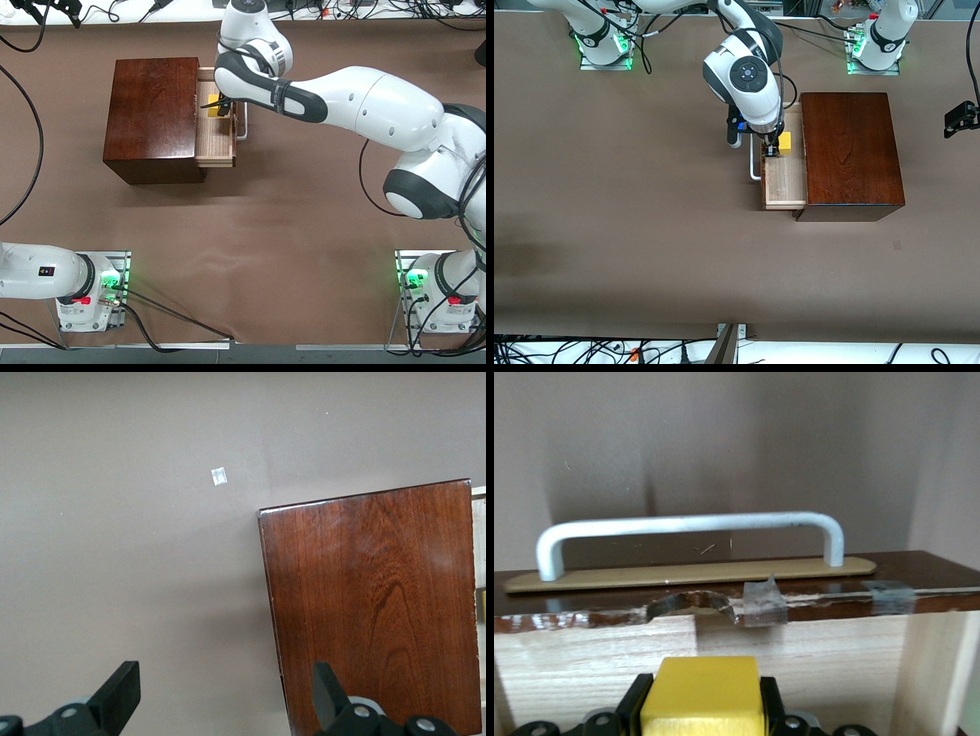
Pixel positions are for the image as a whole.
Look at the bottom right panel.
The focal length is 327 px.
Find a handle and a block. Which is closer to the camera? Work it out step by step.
Handle: at (690, 528), depth ≈ 15.9 cm
Block: at (701, 696), depth ≈ 13.1 cm
Comparison: 13.1 < 15.9
Closer to the camera: block
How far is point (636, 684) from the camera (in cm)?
14.4
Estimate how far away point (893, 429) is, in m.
0.308
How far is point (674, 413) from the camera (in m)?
0.292
